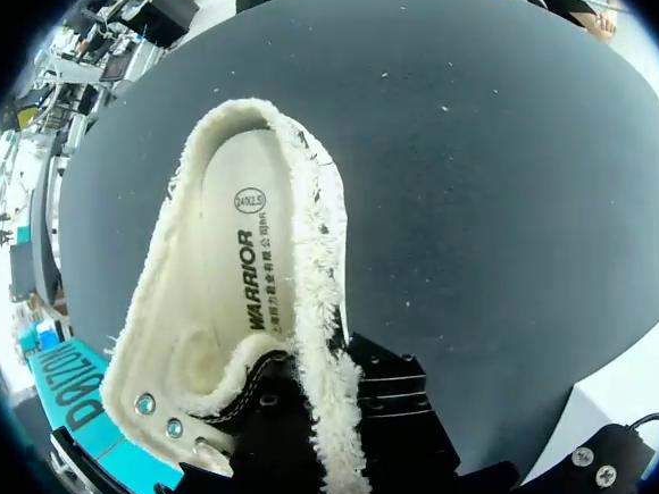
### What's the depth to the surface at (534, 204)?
0.100 m

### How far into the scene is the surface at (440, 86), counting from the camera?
0.107 m

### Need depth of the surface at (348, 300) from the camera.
0.125 m

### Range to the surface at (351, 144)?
0.120 m

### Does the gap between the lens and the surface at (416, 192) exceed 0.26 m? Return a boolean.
False

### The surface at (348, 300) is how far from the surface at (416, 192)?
0.067 m

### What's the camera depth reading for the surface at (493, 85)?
0.099 m

